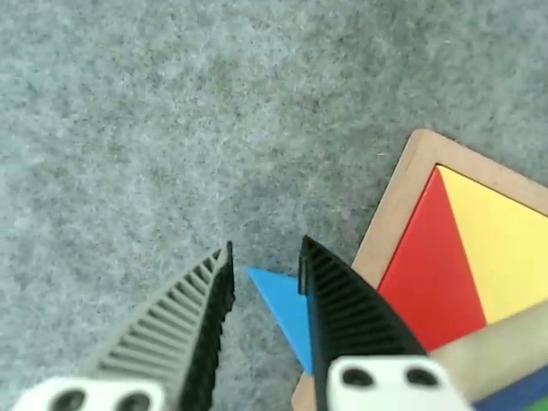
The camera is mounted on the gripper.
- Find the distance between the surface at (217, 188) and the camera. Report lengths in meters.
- 0.146 m
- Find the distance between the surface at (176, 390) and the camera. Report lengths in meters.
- 0.073 m
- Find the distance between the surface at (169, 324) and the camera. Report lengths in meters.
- 0.091 m
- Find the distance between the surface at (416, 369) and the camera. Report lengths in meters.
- 0.077 m
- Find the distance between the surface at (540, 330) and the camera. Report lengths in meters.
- 0.165 m
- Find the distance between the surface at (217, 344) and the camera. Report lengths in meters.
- 0.101 m
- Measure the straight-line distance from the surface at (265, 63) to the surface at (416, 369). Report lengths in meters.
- 0.114 m
